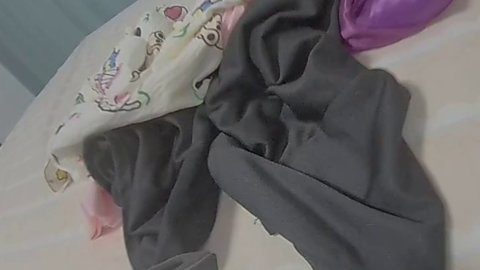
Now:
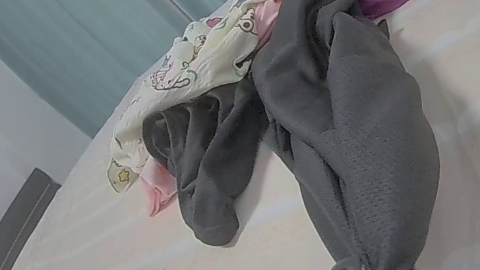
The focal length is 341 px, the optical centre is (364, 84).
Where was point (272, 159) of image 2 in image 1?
[236, 216]
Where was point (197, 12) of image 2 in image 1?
out of view
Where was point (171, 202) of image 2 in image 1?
[114, 232]
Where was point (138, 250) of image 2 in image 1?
out of view
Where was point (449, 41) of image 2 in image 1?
[457, 116]
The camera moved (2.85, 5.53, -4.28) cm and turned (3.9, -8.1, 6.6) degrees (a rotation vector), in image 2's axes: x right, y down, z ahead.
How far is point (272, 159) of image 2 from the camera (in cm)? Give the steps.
In image 1: (236, 216)
Lens distortion: too large to triangulate
Depth by eye ≈ 27.0 cm
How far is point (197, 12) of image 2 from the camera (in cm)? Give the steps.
In image 1: out of view, so can't triangulate
Depth by eye ≈ 172.3 cm
